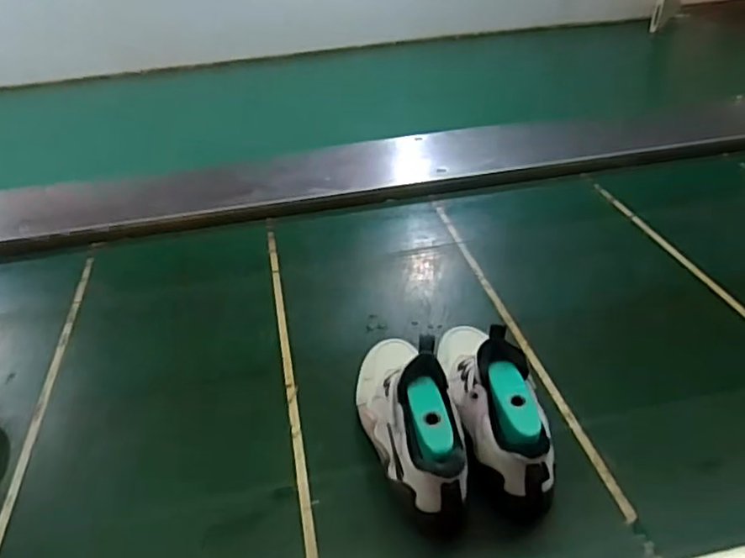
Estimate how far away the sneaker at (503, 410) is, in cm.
67.0
